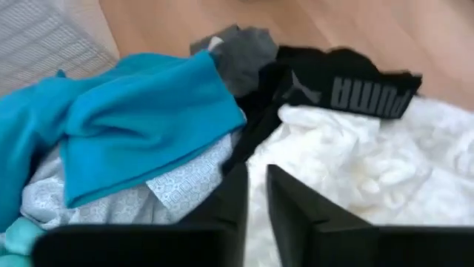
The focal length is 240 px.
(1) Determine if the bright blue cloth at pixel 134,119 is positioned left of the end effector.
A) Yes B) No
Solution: A
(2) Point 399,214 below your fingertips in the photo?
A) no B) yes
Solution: B
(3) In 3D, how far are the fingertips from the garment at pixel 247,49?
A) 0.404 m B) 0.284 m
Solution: B
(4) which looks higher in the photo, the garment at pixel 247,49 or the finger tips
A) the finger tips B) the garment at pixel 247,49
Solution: B
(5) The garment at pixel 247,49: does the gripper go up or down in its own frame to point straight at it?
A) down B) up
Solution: B
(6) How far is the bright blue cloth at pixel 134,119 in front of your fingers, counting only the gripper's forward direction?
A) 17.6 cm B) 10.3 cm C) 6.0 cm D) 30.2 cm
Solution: B
